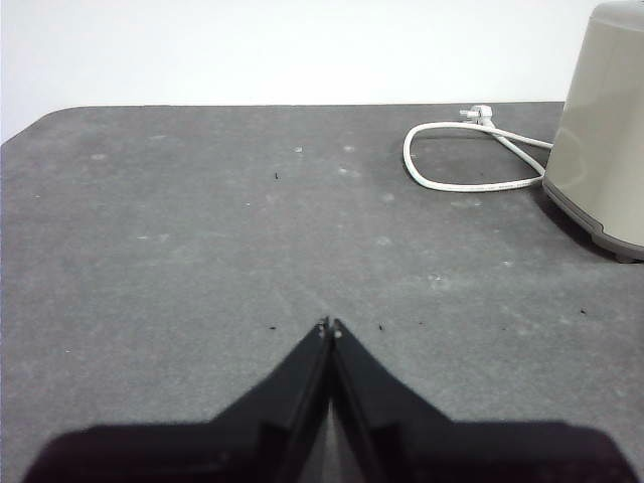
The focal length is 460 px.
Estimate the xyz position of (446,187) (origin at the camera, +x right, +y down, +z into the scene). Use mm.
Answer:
(126, -58, 491)

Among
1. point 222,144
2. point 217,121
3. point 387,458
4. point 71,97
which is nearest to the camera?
point 387,458

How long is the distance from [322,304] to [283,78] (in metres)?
0.519

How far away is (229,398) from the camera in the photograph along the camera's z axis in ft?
0.857

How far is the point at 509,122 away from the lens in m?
0.693

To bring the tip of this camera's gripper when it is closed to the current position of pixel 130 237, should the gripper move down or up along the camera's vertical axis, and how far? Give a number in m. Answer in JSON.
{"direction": "up", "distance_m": 0.030}

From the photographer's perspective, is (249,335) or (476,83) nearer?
(249,335)

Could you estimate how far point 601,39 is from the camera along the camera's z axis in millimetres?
360

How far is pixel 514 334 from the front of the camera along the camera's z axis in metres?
0.307

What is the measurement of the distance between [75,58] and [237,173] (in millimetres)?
386

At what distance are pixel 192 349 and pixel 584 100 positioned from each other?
1.207 feet

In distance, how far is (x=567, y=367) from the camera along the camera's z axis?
0.283 metres

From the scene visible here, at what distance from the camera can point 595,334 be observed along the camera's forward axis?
0.307 meters

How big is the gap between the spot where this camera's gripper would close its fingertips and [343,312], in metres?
0.192

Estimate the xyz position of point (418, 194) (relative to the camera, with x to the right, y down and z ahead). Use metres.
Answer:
(0.094, -0.050, 0.482)

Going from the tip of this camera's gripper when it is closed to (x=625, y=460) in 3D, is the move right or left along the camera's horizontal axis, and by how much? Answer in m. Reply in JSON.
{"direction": "right", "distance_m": 0.034}

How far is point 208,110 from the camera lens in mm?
725

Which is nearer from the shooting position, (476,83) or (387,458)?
(387,458)

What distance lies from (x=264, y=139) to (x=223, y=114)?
13.5 cm

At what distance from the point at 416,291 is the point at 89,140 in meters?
0.493

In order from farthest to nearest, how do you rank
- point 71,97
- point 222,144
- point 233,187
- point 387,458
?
1. point 71,97
2. point 222,144
3. point 233,187
4. point 387,458

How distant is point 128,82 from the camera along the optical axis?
2.365 feet

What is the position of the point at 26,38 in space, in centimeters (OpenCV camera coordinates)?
(-44.7, -30.1, 67.4)

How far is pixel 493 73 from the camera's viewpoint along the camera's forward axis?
77.1cm

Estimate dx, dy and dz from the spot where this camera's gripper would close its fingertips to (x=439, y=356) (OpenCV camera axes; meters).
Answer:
(0.070, 0.046, 0.157)

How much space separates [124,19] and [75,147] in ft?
0.745

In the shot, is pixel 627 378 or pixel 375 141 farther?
pixel 375 141
